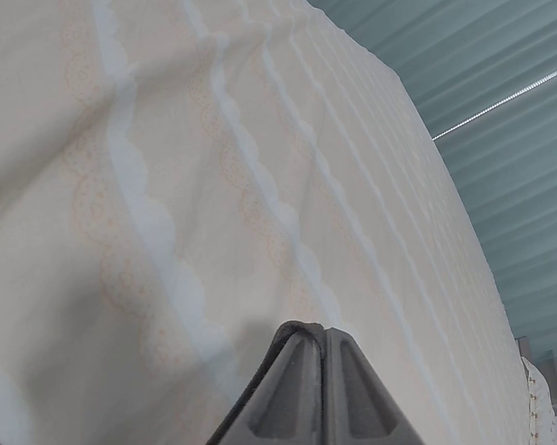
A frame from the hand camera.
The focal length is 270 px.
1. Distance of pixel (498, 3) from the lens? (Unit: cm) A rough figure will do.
71 cm.
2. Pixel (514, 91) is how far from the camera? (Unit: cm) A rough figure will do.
83 cm.
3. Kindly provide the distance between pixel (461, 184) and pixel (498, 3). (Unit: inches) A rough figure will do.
36 in.
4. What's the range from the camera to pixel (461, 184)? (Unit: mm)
1119 mm.
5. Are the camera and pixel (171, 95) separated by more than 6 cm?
Yes.
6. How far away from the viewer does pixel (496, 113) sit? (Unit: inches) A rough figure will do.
36 in.
